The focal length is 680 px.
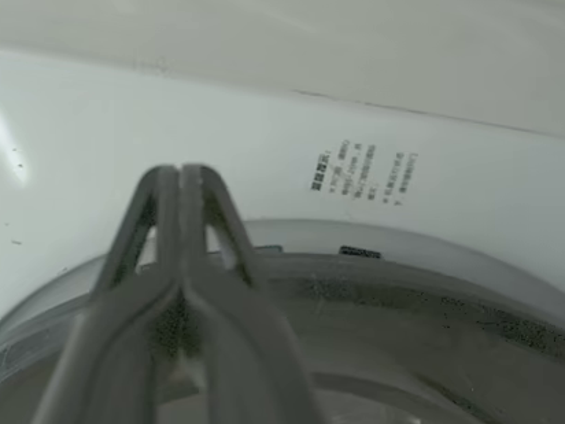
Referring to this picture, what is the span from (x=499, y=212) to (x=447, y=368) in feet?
0.269

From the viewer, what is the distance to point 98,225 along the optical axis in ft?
1.166

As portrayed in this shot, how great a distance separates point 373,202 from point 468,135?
0.056m

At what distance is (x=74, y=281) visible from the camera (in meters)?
0.363

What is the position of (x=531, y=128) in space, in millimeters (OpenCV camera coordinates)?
(118, -42, 350)

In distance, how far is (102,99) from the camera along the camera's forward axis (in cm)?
32.4

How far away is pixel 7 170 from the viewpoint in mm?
340

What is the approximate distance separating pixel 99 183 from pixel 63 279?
0.208ft

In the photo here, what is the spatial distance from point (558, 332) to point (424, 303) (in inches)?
2.56

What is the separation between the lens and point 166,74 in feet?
1.055

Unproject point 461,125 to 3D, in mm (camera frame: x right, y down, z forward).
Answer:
(84, -43, 341)

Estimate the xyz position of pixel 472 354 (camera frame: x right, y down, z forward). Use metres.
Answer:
(0.086, 0.066, 0.344)

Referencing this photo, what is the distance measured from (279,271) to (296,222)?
0.139 ft

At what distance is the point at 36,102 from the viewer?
1.059 feet

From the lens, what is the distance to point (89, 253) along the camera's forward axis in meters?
0.364

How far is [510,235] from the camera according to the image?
1.219 ft

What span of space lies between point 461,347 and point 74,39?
0.796ft

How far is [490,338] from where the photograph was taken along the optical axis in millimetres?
337
